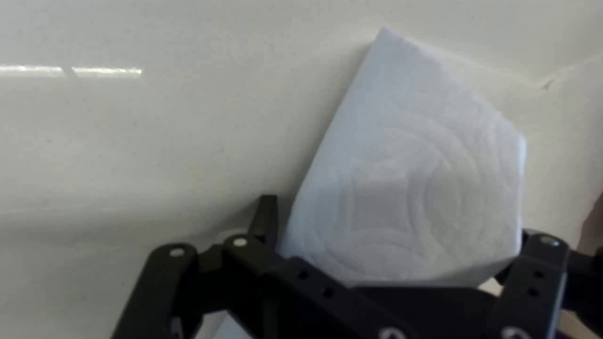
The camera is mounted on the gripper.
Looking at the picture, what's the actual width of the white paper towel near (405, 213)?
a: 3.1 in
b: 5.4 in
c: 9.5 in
a: 3.1 in

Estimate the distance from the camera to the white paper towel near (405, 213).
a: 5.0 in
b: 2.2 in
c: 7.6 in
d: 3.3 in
a: 5.0 in

